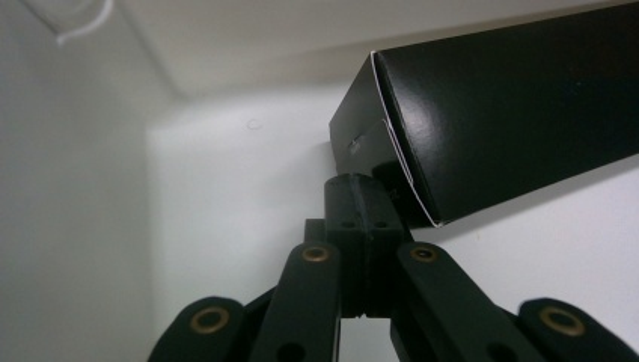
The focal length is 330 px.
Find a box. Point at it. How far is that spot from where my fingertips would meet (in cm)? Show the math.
Where the fingertips would meet: at (349, 199), depth ~ 11.2 cm
Box: at (480, 115), depth ~ 8.3 cm
Forward = object depth - fingertip depth = 8.3 - 11.2 = -2.9 cm
Right of the fingertips ~ 3.1 cm
Down from the fingertips ~ -2.3 cm
Total distance = sqrt(forward**2 + right**2 + down**2) = sqrt((-2.9)**2 + 3.1**2 + (-2.3)**2) = 4.8 cm
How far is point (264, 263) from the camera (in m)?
0.138
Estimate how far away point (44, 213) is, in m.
0.080
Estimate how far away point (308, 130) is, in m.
0.154
